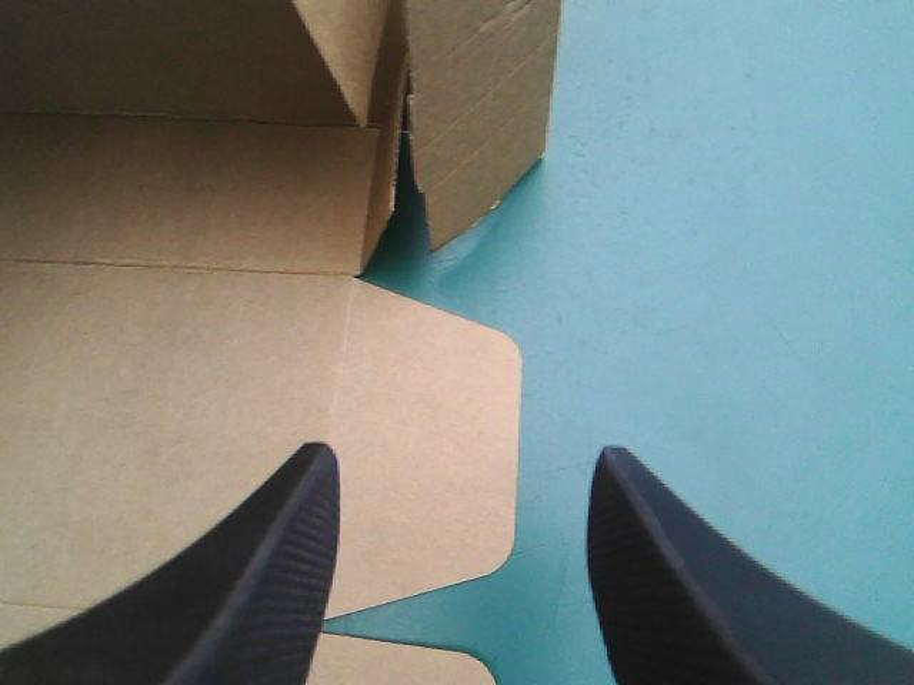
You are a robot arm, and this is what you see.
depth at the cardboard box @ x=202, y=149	43.1 cm
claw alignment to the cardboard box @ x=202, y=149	left 15.6 cm / up 1.2 cm
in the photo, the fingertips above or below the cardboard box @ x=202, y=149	below
